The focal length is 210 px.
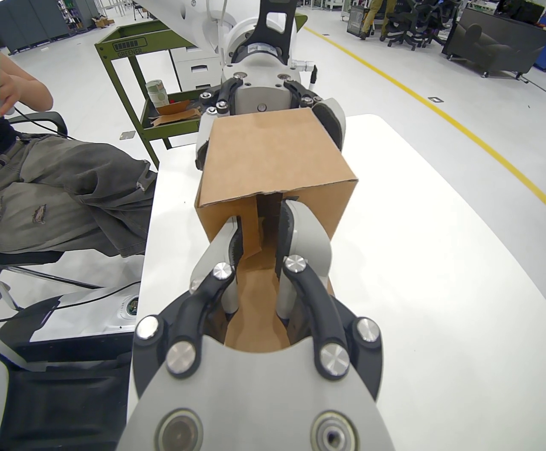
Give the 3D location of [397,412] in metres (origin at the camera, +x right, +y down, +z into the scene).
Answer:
(0.155, 0.219, 0.205)

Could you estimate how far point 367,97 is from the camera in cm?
185.8

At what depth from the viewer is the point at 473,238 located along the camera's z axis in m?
0.315

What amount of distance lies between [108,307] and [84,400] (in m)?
0.232

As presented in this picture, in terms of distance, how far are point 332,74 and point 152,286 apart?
2.719 m

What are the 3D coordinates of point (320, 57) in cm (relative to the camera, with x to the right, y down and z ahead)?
(76.6, -206.8, 249.7)

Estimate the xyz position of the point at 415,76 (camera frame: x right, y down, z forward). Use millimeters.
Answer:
(1777, -1634, 2143)

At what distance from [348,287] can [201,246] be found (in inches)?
9.68

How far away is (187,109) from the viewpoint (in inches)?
37.22

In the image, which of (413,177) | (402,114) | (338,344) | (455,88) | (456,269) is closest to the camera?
(338,344)

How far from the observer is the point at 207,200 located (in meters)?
0.105

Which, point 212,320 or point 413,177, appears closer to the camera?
point 212,320

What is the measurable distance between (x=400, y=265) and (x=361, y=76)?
103.00 inches

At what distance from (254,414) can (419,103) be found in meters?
2.544

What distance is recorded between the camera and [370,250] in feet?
1.059

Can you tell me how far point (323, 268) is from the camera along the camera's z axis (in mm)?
93

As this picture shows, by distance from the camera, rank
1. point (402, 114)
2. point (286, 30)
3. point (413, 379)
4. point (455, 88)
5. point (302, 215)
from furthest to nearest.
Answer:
1. point (455, 88)
2. point (402, 114)
3. point (413, 379)
4. point (286, 30)
5. point (302, 215)

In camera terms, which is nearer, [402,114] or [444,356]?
[444,356]

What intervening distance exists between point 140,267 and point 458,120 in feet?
8.582

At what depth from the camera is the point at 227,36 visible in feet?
0.750

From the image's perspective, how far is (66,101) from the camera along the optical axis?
217.7 centimetres

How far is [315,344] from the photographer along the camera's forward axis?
0.198ft

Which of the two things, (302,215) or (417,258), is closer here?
(302,215)
